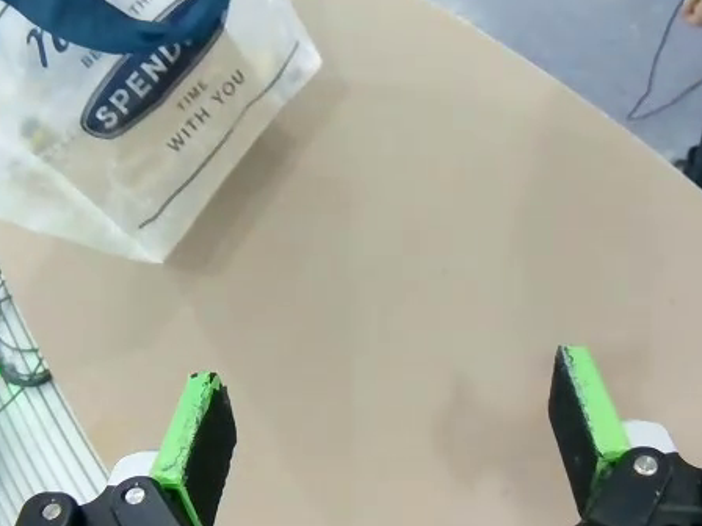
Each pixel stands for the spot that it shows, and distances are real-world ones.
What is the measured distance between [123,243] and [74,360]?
208 millimetres

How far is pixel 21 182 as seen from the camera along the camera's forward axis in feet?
1.162

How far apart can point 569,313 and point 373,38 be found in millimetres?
353

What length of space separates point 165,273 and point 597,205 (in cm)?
42.2

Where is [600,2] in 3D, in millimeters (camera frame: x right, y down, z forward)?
(731, -748, 1422)

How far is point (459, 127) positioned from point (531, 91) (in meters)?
0.080

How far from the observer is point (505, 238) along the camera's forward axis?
480mm

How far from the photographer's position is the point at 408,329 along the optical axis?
0.480m

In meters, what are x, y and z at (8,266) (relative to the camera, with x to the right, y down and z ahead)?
(-0.431, 0.009, 0.629)

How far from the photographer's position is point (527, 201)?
19.01 inches

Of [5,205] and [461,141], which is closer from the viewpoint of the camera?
[5,205]

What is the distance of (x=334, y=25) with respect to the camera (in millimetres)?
606

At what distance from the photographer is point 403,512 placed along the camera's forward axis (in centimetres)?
43.5

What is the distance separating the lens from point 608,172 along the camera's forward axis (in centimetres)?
46.8

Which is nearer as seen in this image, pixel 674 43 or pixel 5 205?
pixel 5 205

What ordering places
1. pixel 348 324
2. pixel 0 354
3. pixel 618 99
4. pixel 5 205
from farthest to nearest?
pixel 618 99, pixel 0 354, pixel 348 324, pixel 5 205

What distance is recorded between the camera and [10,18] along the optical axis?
0.962 ft

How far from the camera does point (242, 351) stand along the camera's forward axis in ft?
1.691

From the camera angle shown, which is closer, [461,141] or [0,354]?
[461,141]

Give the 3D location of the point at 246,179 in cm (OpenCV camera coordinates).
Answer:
(-10.7, -8.6, 57.3)

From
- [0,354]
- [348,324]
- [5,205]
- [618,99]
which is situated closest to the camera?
[5,205]

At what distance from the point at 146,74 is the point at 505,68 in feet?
1.125

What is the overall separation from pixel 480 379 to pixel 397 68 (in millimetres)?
322
